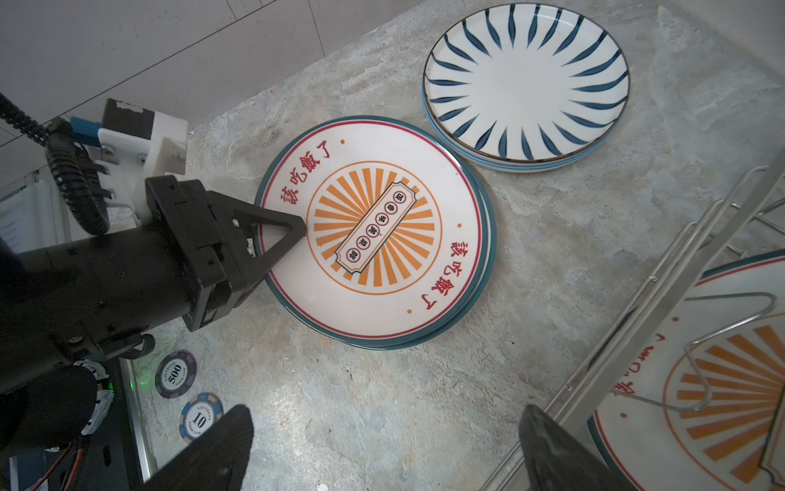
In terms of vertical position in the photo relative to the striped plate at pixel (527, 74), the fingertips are further down.
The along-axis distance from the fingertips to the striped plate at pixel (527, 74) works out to 12 inches.
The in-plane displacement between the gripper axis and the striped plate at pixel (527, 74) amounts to 7 inches right and 5 inches up.
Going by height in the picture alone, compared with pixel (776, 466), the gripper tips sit higher.
